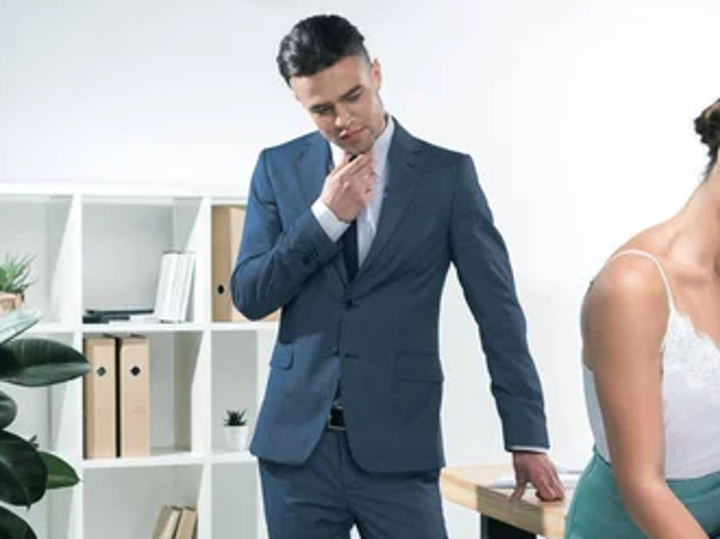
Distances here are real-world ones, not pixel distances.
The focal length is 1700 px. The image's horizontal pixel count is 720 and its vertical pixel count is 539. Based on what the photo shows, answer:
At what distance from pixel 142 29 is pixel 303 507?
2371 millimetres

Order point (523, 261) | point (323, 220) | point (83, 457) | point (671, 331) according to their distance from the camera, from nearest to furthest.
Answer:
point (671, 331), point (323, 220), point (83, 457), point (523, 261)

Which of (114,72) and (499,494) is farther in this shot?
(114,72)

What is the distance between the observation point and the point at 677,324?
254 centimetres

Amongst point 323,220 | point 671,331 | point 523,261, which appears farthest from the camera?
point 523,261

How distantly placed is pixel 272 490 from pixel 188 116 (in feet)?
7.16

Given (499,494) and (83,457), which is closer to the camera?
(499,494)

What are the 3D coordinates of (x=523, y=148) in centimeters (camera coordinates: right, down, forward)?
(57, -43, 599)

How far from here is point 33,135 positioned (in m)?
5.40

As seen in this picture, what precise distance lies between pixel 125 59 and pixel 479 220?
2.10 meters

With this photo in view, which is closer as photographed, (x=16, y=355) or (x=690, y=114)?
(x=16, y=355)

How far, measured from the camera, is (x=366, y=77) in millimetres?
3604

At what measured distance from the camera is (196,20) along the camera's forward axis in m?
5.59

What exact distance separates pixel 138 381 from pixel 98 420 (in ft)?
0.54

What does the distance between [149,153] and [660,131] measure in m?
1.90

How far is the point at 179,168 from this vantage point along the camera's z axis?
18.3 ft

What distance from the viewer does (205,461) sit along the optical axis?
515cm

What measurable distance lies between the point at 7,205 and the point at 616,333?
10.6ft

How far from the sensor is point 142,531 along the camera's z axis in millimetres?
5477

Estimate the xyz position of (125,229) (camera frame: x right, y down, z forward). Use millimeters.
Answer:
(-745, -127, 5481)

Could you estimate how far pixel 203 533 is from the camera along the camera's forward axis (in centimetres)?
514

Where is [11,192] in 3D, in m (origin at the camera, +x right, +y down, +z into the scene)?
(-1.01, -0.22, 5.03)

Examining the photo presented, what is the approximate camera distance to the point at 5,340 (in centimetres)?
404
